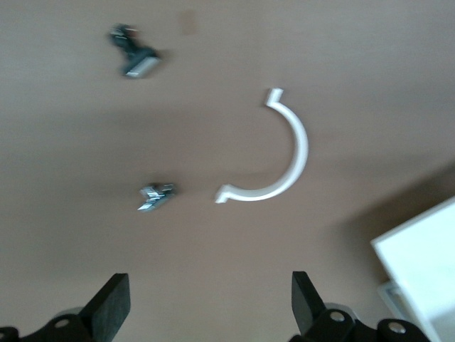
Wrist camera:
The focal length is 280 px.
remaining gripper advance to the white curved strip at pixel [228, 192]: 27.9 cm
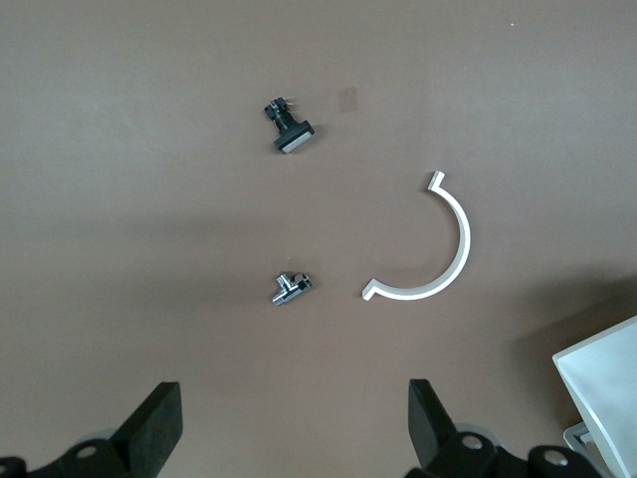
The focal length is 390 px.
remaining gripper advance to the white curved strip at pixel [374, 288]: 35.7 cm
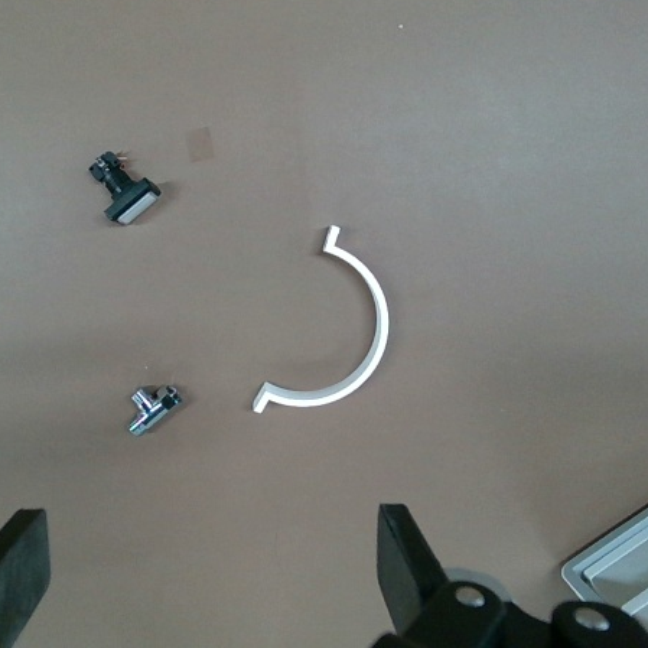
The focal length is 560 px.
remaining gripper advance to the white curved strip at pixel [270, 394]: 37.8 cm
